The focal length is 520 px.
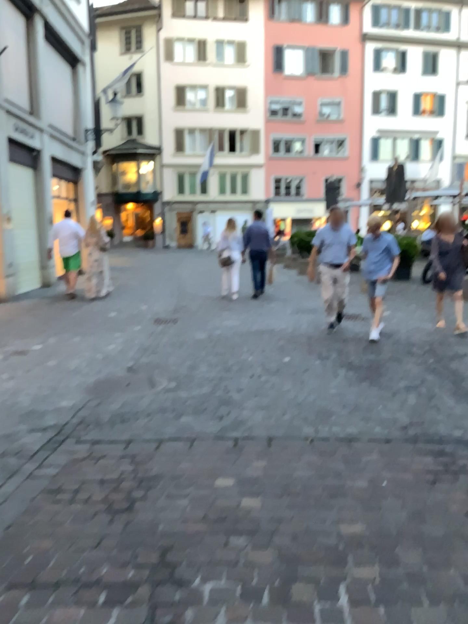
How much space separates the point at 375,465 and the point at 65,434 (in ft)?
6.50

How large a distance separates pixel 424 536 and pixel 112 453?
178 centimetres

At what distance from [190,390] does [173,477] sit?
154cm

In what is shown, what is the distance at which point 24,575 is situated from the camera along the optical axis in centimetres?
203

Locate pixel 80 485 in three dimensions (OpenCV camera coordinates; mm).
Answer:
(-796, 939, 2729)

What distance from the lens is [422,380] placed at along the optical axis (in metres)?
4.32

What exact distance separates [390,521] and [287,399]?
1.70m

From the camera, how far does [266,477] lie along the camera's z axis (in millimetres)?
2701

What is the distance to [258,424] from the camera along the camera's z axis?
11.4 ft

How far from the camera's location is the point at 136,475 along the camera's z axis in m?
2.80

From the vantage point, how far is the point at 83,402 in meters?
4.08

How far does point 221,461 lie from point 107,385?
6.16ft

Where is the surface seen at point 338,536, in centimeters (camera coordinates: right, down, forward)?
(44, 96, 216)

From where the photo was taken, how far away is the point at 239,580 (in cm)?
192

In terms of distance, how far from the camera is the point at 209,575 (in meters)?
1.95

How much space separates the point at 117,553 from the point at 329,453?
1.35m

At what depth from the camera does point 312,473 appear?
2.74 m

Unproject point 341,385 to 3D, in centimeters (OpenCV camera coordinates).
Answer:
(88, 65, 424)
